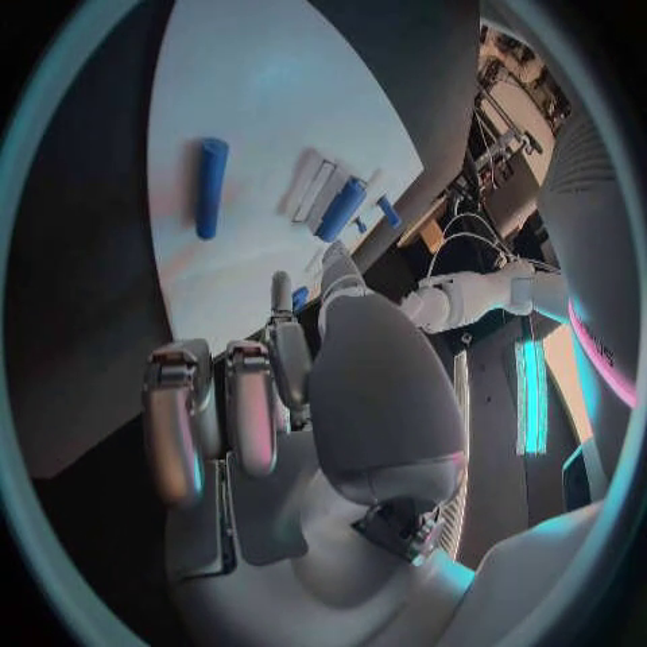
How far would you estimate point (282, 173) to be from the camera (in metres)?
0.119

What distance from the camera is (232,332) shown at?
0.300 meters

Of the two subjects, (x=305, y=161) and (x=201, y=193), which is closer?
(x=201, y=193)

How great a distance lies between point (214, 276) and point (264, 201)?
0.251ft

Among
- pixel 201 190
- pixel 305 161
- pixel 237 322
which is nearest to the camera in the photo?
pixel 201 190

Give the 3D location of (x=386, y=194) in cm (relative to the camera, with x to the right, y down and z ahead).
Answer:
(11.2, -17.1, 26.4)

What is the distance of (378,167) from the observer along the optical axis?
187mm

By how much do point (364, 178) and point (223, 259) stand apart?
0.176m

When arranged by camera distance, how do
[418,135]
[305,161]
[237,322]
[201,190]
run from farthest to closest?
[237,322] > [418,135] > [305,161] > [201,190]

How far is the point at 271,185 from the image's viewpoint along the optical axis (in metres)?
0.122

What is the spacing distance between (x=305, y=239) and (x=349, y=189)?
88 millimetres

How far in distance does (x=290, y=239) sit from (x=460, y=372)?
3002mm

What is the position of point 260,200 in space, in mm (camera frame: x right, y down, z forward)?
(-46, -77, 127)

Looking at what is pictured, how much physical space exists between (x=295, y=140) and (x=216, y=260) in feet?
0.339

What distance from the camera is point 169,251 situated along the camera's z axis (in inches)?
3.82

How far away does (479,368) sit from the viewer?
6.319 feet

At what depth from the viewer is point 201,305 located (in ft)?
0.572

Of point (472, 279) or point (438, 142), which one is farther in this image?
point (472, 279)

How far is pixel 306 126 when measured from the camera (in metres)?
0.096

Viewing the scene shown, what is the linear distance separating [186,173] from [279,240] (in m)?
0.121

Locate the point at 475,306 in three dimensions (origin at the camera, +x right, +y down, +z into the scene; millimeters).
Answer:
(363, -29, 332)

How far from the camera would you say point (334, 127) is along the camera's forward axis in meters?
0.109

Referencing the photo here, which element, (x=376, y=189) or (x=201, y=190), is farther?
(x=376, y=189)
